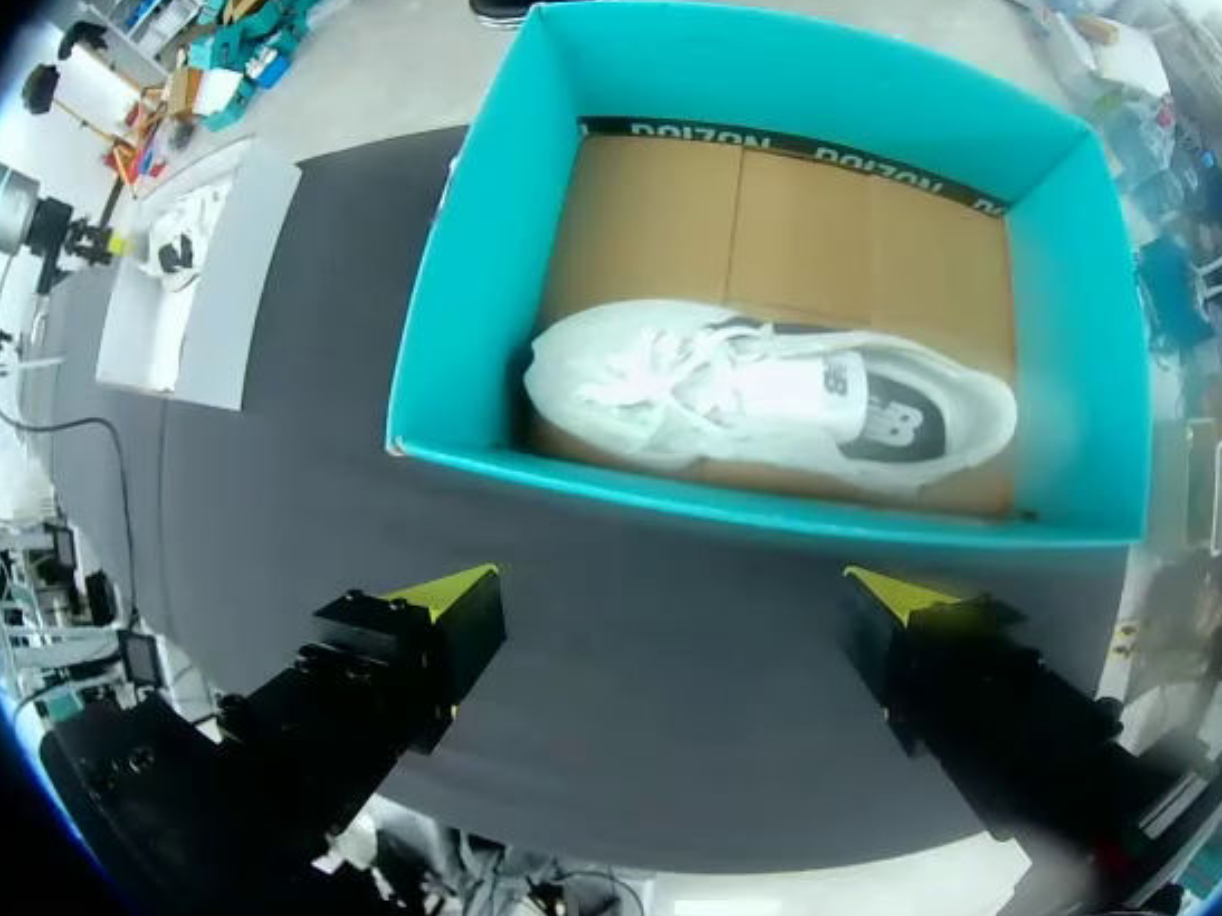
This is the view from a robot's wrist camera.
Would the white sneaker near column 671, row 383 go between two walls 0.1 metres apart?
Yes.
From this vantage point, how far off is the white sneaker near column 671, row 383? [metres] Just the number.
0.24
